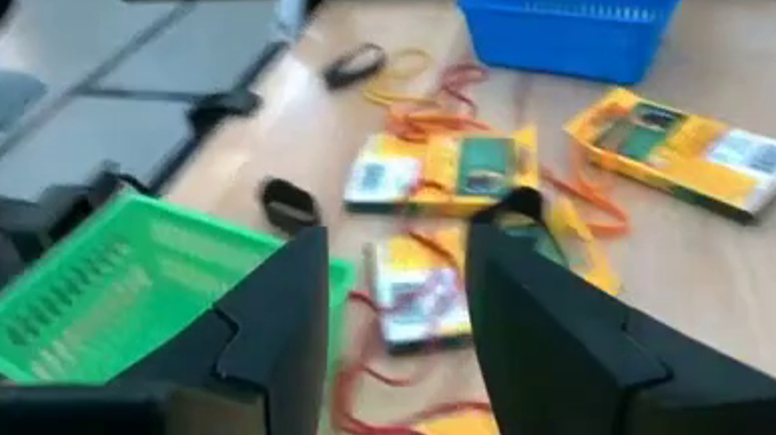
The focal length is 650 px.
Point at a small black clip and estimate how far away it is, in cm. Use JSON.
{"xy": [357, 67], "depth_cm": 55.8}
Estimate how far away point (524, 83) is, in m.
0.502
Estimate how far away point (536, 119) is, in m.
0.457
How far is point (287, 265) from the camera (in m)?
0.087
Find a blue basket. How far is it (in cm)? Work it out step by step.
Pixel: (580, 37)
Edge pixels: (463, 12), (665, 23)
Apparent span = √((665 − 463)² + (23 − 12)²) = 202 px
Physical span ≈ 14.5 cm
Distance = focal length × physical span / apparent span = 650 × 14.5 / 202 = 46.7 cm
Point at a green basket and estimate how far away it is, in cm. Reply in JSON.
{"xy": [131, 279], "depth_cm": 35.4}
